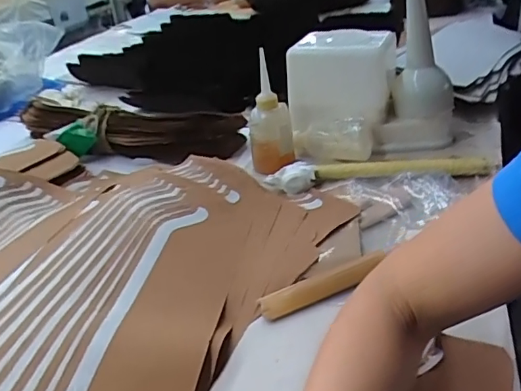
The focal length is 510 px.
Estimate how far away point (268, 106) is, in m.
0.696
